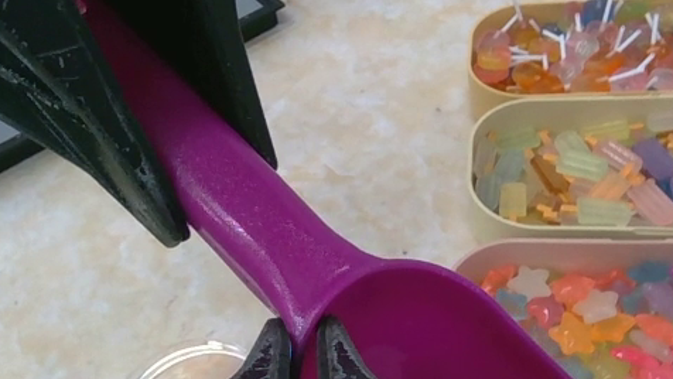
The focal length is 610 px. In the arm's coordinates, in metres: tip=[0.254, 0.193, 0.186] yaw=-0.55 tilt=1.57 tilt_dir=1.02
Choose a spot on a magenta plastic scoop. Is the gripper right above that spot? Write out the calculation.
Magenta plastic scoop: at (444, 348)
Spot straight below the gripper: (310, 331)
Offset right in the picture ≈ 0.032 m
Offset up in the picture ≈ -0.003 m
Picture right, in the arm's axes = (cos(yaw), sin(yaw)) = (cos(-0.55), sin(-0.55)) = (0.853, -0.523)
Picture up, in the arm's axes = (-sin(yaw), cos(yaw)) = (0.523, 0.853)
Move = offset right × picture right + offset up × picture up = 0.032 × (0.853, -0.523) + (-0.003) × (0.523, 0.853) = (0.026, -0.019) m
Target = tip + move = (0.254, 0.193) + (0.026, -0.019) = (0.280, 0.174) m
Length of the move = √(0.026² + (-0.019)²) = 0.032 m
Lined up (within 0.02 m)? 0.032 ≥ 0.02, so no
